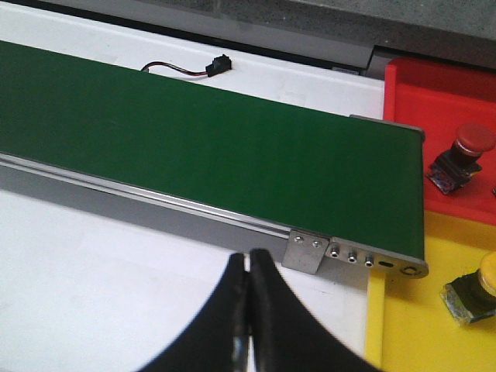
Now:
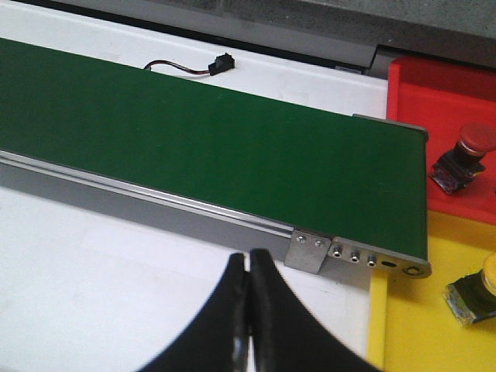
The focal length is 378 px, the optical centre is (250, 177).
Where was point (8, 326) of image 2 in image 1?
[5, 328]
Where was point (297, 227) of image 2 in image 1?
[294, 227]
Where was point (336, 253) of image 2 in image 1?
[334, 254]
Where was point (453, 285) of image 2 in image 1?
[451, 285]
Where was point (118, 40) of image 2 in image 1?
[115, 42]
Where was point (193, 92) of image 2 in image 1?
[190, 93]
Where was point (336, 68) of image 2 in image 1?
[333, 69]
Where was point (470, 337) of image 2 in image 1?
[468, 337]
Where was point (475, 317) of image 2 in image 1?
[472, 316]
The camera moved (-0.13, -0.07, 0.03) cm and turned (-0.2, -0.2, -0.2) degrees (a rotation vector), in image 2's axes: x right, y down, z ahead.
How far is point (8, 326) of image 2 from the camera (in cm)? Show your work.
Same point in image 1: (5, 328)
Lens distortion: small
With the camera's turn undone = (5, 328) rotated by (0.2, 0.2, 0.2) degrees = (7, 325)
Parallax in x = 7 - 8 = -1 px, too small to triangulate
Estimated depth ≈ 32.9 cm
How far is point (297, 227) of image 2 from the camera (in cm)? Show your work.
Same point in image 1: (294, 227)
Lens distortion: small
With the camera's turn undone = (294, 227) rotated by (0.2, 0.2, 0.2) degrees = (295, 226)
Parallax in x = 295 - 297 = -2 px, too small to triangulate
Estimated depth ≈ 32.2 cm
